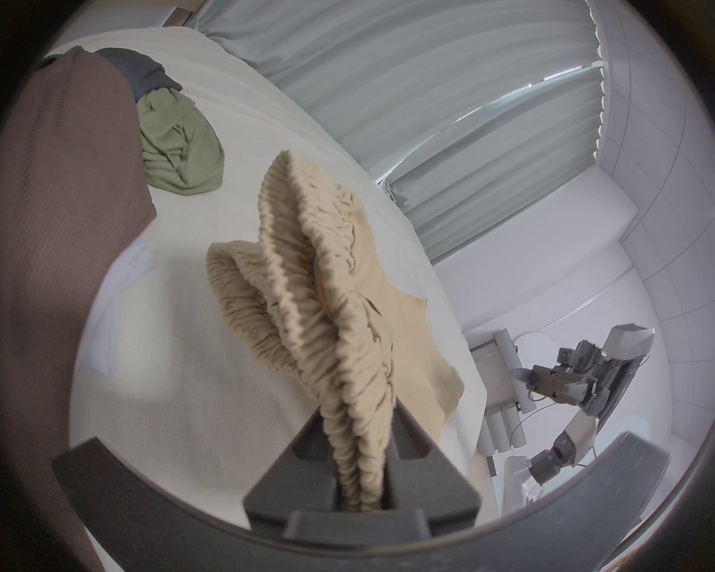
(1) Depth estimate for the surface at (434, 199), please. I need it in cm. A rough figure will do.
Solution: Depth: 148 cm.
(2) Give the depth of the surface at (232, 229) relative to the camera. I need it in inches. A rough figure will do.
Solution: 6 in from the camera.
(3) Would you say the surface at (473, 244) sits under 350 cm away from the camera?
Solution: Yes.
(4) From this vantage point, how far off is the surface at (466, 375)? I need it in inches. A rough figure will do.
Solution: Roughly 25 in from the viewpoint.
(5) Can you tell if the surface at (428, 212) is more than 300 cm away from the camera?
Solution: No.
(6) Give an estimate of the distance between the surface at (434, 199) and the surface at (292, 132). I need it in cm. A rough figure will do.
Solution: About 140 cm apart.
